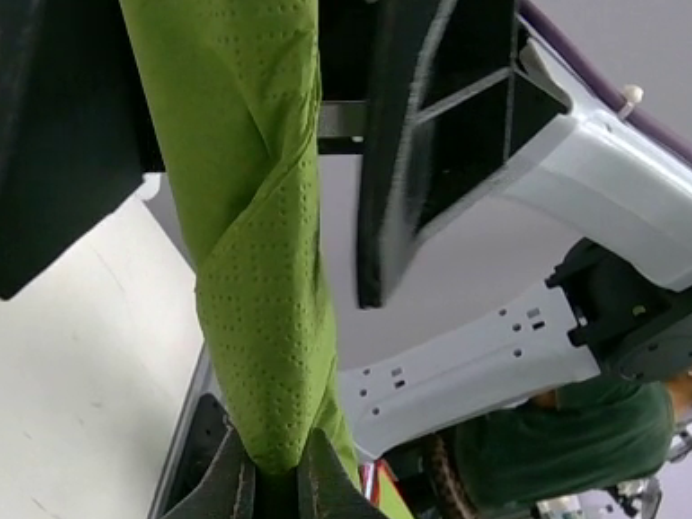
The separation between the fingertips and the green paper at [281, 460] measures 26 mm.
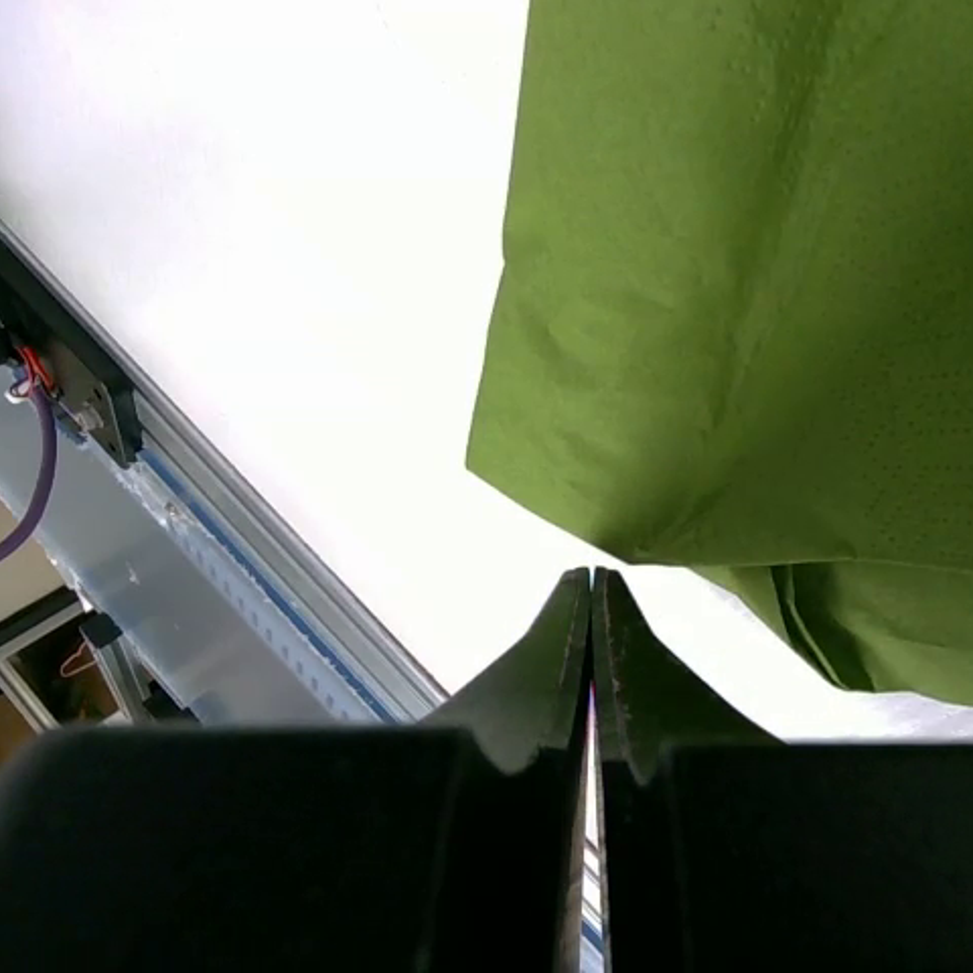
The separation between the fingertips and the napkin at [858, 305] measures 70 mm.
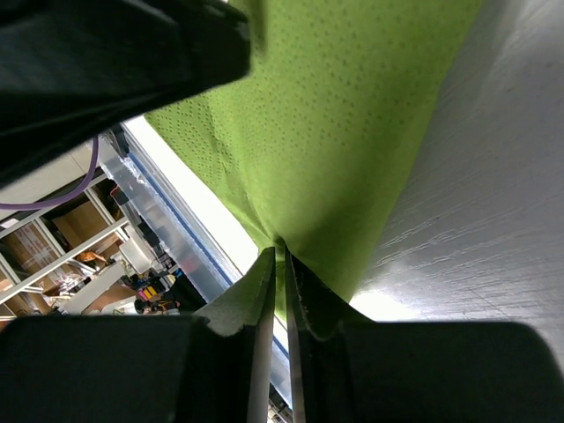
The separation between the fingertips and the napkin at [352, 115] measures 85 mm.
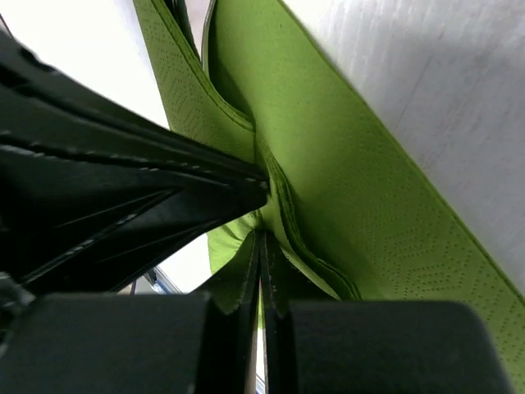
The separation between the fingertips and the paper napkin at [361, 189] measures 62 mm.
